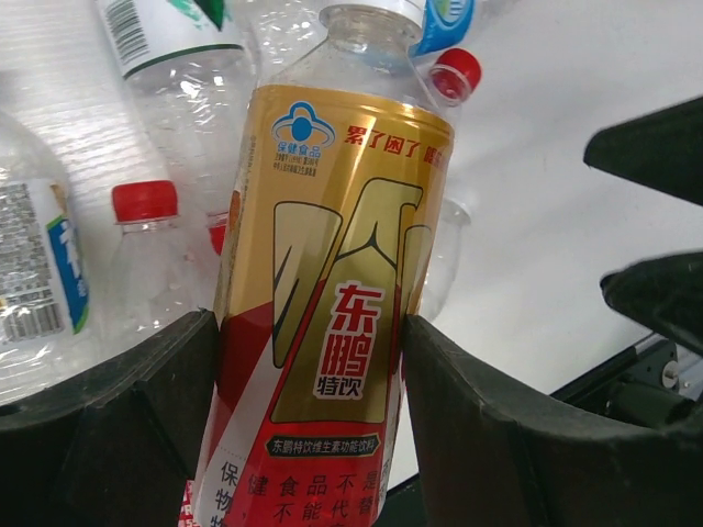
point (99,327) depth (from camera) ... 223 millimeters.
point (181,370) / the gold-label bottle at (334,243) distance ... 50 millimeters.
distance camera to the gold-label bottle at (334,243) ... 126 millimeters.
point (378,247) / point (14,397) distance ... 183 millimeters.
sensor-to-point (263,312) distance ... 130 millimeters.
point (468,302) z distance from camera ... 396 millimeters.
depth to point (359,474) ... 137 millimeters.
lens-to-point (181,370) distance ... 108 millimeters.
